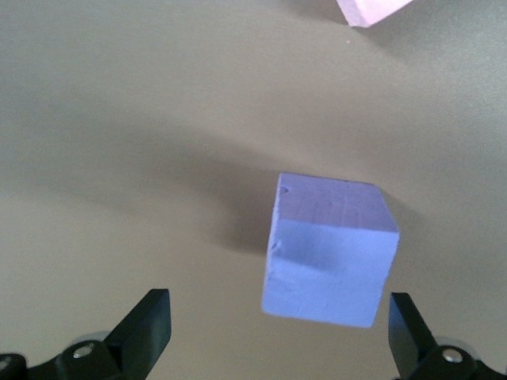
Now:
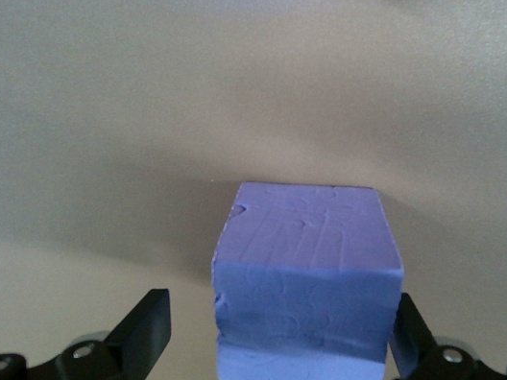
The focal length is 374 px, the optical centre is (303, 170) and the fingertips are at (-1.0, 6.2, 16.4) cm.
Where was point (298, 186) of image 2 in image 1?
[322, 179]
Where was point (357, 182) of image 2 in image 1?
[363, 180]
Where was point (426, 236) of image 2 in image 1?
[412, 223]
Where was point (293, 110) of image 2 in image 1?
[318, 123]
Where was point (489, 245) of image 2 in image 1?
[457, 232]
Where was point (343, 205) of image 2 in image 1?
[355, 194]
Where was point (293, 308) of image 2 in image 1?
[325, 255]
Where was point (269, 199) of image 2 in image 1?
[303, 185]
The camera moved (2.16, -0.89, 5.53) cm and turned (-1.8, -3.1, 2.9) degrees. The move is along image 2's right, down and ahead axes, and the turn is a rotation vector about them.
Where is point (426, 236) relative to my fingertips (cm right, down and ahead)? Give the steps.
Match in image 1: (412, 223)
Lens distortion: small
Corrected for the turn = (412, 223) rotated by (1.8, 3.1, -2.9) degrees = (436, 206)
Shift in y = 206 - 236 = -30 px
Pixels from centre = 206 - 170 = 36 px
Depth = (focal length * move down - pixels from centre * move ahead) / shift = (374 * (-0.89) - 36 * 5.53) / (-30) = (-332.86 - 199.08) / (-30) = -531.94 / (-30) = 17.7 cm
Right of the camera = (x - centre x) * depth / focal length = (426 - 303) * 17.7 / 374 = 5.8 cm
Down from the camera = (y - centre y) * depth / focal length = (236 - 170) * 17.7 / 374 = 3.1 cm
From the fingertips = (right, down, depth) - fingertips = (5.8, 3.1, 17.7) - (-1.0, 6.2, 16.4) = (6.8, -3.1, 1.3) cm
Is that point where the fingertips would close? no
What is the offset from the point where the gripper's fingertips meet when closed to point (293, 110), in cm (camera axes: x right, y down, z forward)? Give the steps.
Match in image 1: (318, 123)
Lens distortion: small
Corrected for the turn = (318, 123) rotated by (1.8, 3.1, -2.9) degrees = (336, 110)
Shift in x = 336 - 293 = 43 px
Pixels from centre = 336 - 303 = 33 px
Depth = (focal length * move right - pixels from centre * move ahead) / shift = (374 * 2.16 - 33 * 5.53) / 43 = (807.84 - 182.49) / 43 = 625.35 / 43 = 14.5 cm
Right of the camera = (x - centre x) * depth / focal length = (293 - 303) * 14.5 / 374 = -0.4 cm
Down from the camera = (y - centre y) * depth / focal length = (110 - 170) * 14.5 / 374 = -2.3 cm
From the fingertips = (right, down, depth) - fingertips = (-0.4, -2.3, 14.5) - (-1.0, 6.2, 16.4) = (0.6, -8.5, -1.9) cm
Is that point where the fingertips would close? no
